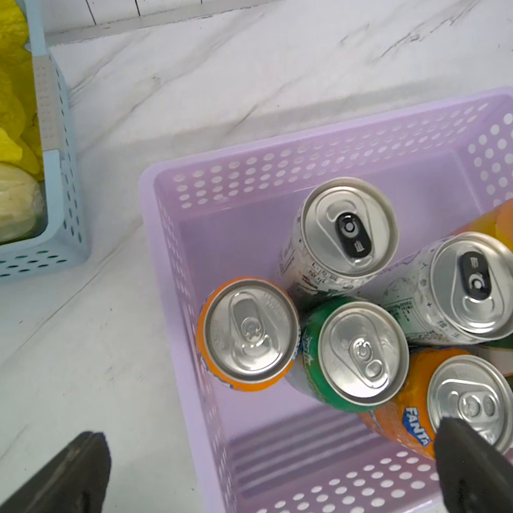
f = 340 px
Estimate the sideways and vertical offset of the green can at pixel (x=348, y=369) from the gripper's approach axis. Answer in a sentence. Aligning the claw with the green can at pixel (x=348, y=369) in the gripper's frame takes 53mm right and 53mm down.
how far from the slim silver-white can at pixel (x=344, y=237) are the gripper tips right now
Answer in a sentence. The Euclidean distance from the gripper fingertips to the slim silver-white can at pixel (x=344, y=237) is 114mm.
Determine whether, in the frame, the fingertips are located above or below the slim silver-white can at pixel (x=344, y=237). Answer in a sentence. The fingertips appear below the slim silver-white can at pixel (x=344, y=237) in the frame.
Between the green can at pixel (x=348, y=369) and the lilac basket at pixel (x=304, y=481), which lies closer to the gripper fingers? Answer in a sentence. The hand is nearer to either the green can at pixel (x=348, y=369) or the lilac basket, and that one is the green can.
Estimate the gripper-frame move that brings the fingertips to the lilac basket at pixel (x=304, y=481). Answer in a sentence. The TCP reaches the lilac basket at pixel (x=304, y=481) after a tool-frame translation of 41mm right, 185mm down and 100mm forward.
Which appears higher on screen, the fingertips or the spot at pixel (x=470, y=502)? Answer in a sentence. The fingertips are higher in the photo.
